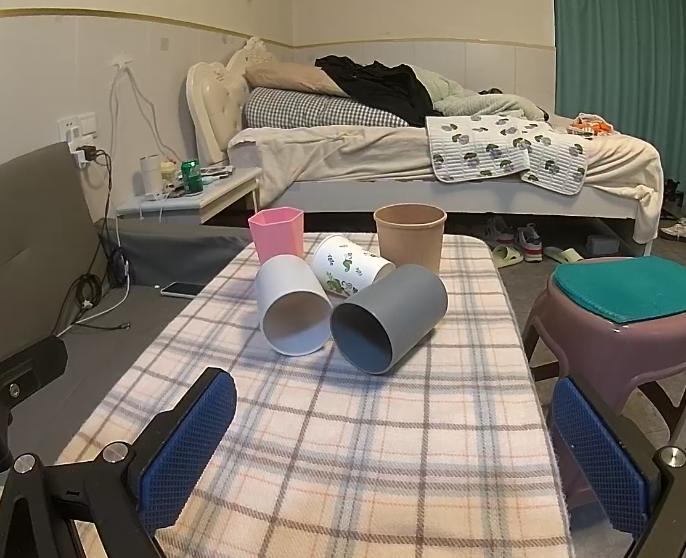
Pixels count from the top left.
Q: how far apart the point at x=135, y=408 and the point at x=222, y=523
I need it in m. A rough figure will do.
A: 0.15 metres
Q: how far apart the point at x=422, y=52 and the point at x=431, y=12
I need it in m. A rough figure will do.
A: 0.35 metres
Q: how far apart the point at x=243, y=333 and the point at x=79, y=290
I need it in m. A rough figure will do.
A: 0.75 metres
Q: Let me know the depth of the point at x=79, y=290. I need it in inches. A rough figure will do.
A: 33 inches
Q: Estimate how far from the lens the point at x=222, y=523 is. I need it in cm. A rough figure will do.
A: 20 centimetres
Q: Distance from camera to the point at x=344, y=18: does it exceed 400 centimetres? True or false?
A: false
